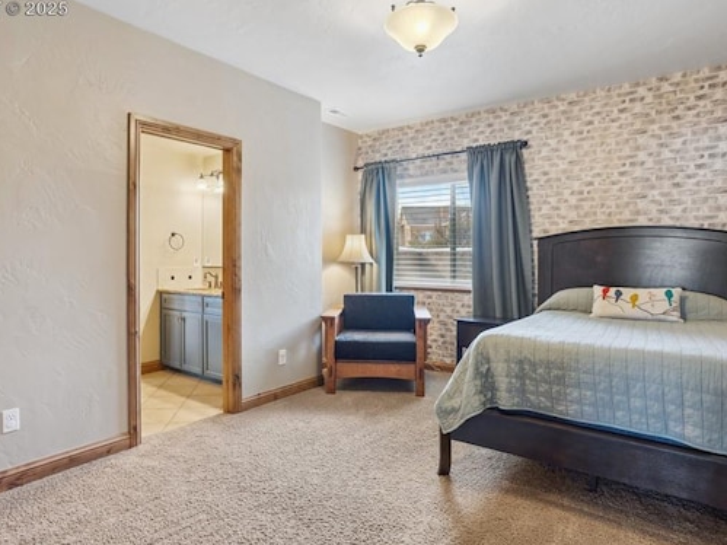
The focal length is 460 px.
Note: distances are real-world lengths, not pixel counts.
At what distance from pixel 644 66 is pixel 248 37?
9.43ft

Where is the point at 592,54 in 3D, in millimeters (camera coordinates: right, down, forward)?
(1602, -1527, 3287)

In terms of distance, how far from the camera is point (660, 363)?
1.97m

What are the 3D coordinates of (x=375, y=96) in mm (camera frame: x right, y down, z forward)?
(102, -1561, 4134)

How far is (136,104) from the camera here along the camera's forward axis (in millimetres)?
2869

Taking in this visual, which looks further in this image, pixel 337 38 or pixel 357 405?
pixel 357 405

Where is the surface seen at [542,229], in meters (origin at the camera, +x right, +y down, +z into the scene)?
(1.63, -0.39, 4.24)

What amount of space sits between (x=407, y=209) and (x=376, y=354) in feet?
6.04

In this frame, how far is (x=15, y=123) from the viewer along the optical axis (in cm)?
235

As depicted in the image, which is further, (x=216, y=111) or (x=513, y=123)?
(x=513, y=123)

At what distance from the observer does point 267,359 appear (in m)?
3.80

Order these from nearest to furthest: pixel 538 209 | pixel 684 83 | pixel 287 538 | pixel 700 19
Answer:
1. pixel 287 538
2. pixel 700 19
3. pixel 684 83
4. pixel 538 209

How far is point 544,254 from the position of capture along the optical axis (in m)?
4.16

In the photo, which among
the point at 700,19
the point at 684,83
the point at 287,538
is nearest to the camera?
the point at 287,538

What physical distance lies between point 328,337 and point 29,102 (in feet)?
8.59

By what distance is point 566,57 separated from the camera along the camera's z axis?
333 centimetres

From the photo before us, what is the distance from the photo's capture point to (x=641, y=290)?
335 cm

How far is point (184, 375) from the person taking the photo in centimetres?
468

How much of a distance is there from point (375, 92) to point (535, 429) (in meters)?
3.01

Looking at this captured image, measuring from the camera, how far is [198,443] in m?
2.94

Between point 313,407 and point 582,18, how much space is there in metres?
3.21

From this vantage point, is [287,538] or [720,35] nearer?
[287,538]

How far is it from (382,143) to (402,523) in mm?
4082
